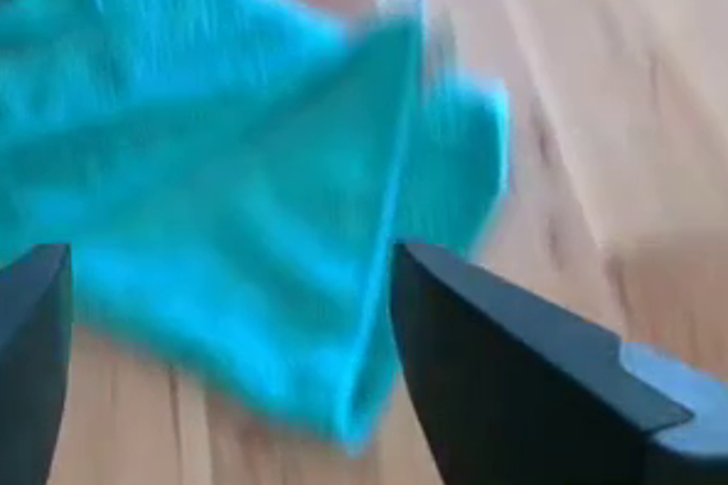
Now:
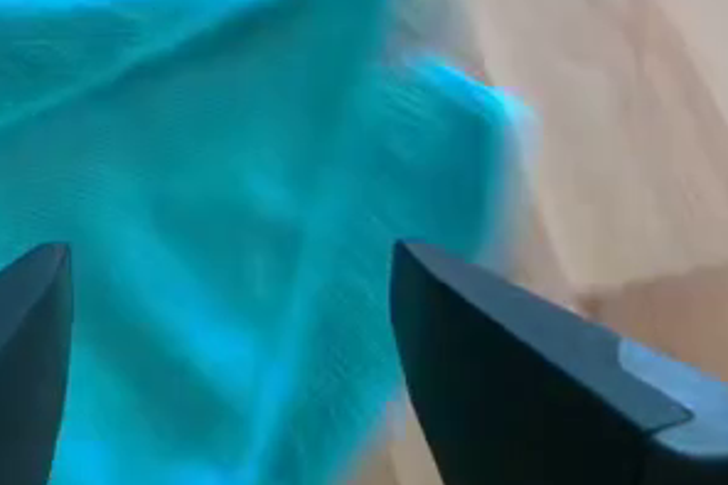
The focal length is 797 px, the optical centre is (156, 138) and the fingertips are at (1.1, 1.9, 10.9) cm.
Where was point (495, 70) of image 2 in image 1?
[540, 83]
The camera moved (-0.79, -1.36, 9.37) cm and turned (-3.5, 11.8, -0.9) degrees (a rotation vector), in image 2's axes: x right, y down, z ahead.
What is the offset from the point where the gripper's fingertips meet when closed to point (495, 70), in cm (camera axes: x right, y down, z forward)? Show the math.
Same point in image 1: (540, 83)
Lens distortion: small
With the camera's turn undone = (540, 83) rotated by (3.5, -11.8, 0.9) degrees = (356, 44)
Shift in x = 356 - 495 = -139 px
Pixels from centre = 356 - 156 = 200 px
Depth = (focal length * move right - pixels from centre * move ahead) / shift = (797 * (-0.79) - 200 * 9.37) / (-139) = (-629.63 - 1874) / (-139) = -2503.63 / (-139) = 18.0 cm
Right of the camera = (x - centre x) * depth / focal length = (495 - 156) * 18.0 / 797 = 7.7 cm
Down from the camera = (y - centre y) * depth / focal length = (70 - 138) * 18.0 / 797 = -1.5 cm
Offset = (right, down, depth) - fingertips = (7.7, -1.5, 18.0) - (1.1, 1.9, 10.9) = (6.6, -3.4, 7.1) cm
If I closed now, would that point be between the fingertips? no
